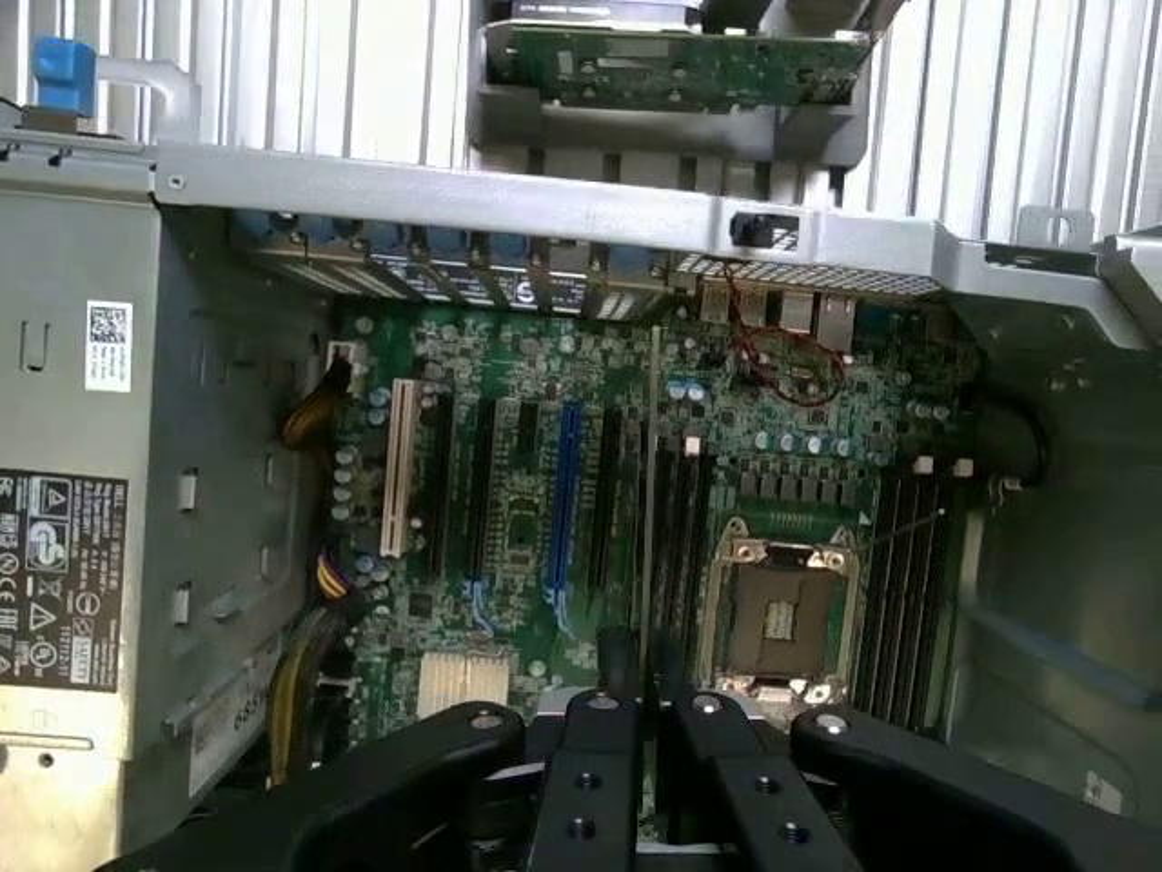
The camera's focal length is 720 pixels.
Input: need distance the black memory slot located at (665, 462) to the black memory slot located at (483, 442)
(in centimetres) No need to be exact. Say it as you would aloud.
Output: nine centimetres
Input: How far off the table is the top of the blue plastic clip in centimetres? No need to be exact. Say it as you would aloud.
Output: sixteen centimetres
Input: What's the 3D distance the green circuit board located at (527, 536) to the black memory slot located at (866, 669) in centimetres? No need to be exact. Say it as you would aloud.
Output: nineteen centimetres
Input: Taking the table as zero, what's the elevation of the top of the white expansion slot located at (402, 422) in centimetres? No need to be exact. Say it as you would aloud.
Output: two centimetres
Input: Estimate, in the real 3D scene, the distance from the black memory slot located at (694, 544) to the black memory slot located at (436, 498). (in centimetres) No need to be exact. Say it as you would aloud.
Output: thirteen centimetres
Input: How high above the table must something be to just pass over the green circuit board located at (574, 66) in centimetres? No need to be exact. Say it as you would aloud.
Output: eight centimetres
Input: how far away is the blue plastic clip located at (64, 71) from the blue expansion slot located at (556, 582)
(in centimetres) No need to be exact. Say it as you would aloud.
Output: twenty-seven centimetres
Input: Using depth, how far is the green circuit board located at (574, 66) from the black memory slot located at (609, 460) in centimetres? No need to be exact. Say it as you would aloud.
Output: eighteen centimetres
